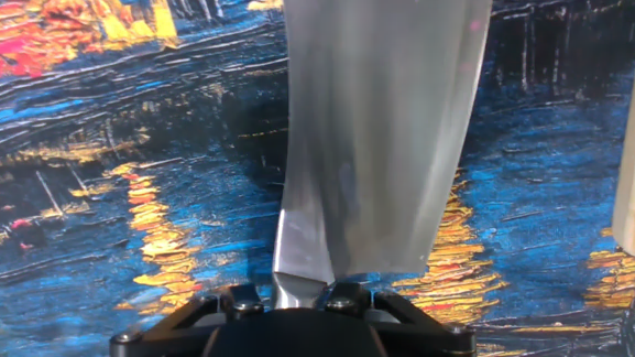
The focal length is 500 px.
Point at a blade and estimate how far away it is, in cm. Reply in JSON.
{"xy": [386, 24], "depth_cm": 20.2}
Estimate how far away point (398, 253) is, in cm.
26.2
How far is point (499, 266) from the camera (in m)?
0.273
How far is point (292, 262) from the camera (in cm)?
25.9
